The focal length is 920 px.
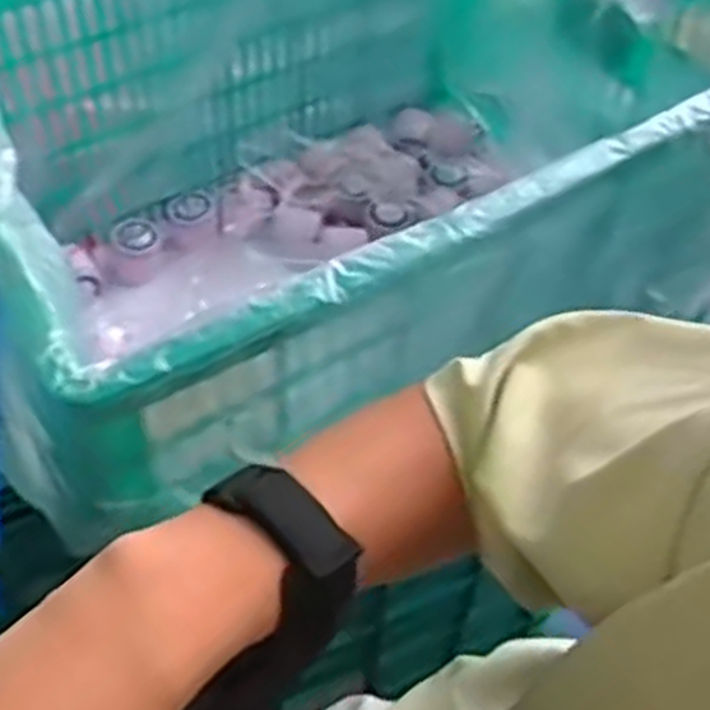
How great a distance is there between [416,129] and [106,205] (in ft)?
1.404

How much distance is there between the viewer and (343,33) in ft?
3.349

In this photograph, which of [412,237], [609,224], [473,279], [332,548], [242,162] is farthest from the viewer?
[242,162]

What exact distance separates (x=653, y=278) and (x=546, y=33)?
333mm

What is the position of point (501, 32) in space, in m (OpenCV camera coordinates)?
(0.167, -0.366, 1.011)

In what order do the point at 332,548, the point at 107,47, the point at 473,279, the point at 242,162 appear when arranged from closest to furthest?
the point at 332,548
the point at 473,279
the point at 107,47
the point at 242,162

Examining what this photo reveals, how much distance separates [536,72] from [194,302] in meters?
0.457

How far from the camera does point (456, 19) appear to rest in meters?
1.038

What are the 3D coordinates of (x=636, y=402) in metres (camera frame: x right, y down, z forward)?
(0.098, 0.014, 0.344)

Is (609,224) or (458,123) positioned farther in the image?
(458,123)

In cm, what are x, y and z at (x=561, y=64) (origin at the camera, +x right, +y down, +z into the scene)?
(22.2, -31.4, 97.1)

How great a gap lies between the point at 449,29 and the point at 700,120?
484 mm

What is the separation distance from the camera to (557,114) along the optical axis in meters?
1.020

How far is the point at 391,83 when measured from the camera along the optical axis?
112.7cm

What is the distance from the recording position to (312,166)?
1.090 meters

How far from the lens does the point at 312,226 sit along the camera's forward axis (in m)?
1.017

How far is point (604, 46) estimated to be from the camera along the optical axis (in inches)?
35.66

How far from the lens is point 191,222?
3.459 feet

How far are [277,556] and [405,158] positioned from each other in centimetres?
82.7

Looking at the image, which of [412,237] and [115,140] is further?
[115,140]

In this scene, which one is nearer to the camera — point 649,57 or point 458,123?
point 649,57

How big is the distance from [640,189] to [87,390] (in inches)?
16.34

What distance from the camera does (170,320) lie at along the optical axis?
0.948 m
